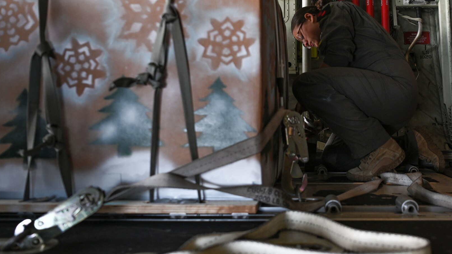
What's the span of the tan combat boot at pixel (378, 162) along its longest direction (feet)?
Roughly 0.9 ft at its longest.
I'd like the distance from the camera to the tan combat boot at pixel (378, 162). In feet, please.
Maybe 6.6 ft.
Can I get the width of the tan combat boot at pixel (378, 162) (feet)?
About 0.4 ft, judging by the image.
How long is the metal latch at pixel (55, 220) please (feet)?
Approximately 0.9 ft.
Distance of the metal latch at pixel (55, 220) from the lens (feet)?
That's 3.3 ft.
